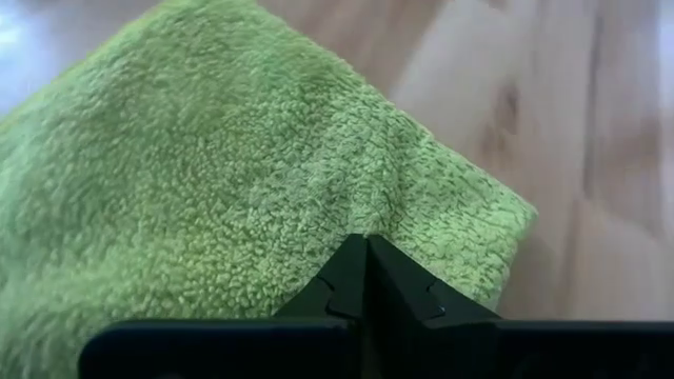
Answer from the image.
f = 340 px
The camera depth at the spot at (599, 176) is 146 millimetres.
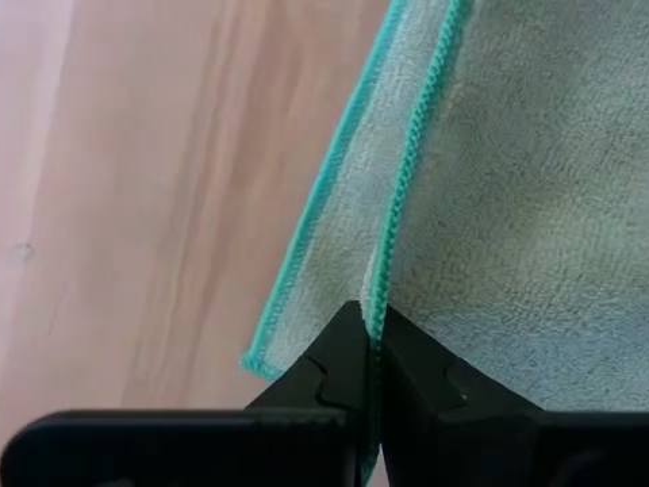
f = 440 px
The camera depth at the spot at (8, 91) is 146 millimetres.
